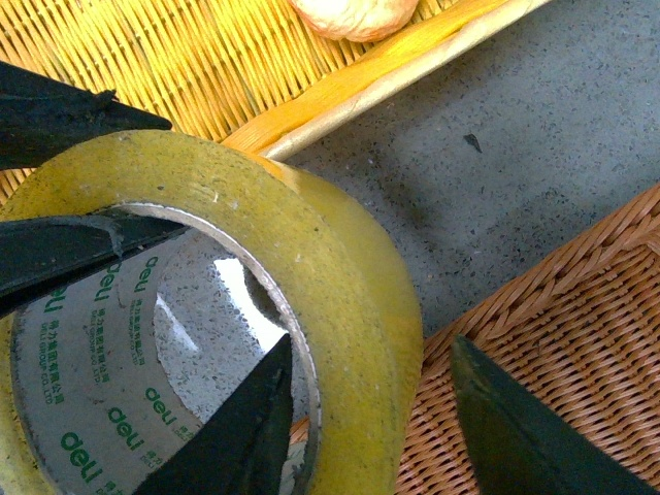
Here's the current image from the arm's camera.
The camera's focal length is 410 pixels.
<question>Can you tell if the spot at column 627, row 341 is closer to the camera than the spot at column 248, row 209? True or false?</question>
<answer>False.</answer>
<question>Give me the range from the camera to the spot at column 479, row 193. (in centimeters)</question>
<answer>~24.0 cm.</answer>
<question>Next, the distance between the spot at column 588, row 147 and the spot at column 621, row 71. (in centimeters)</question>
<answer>~4.8 cm.</answer>
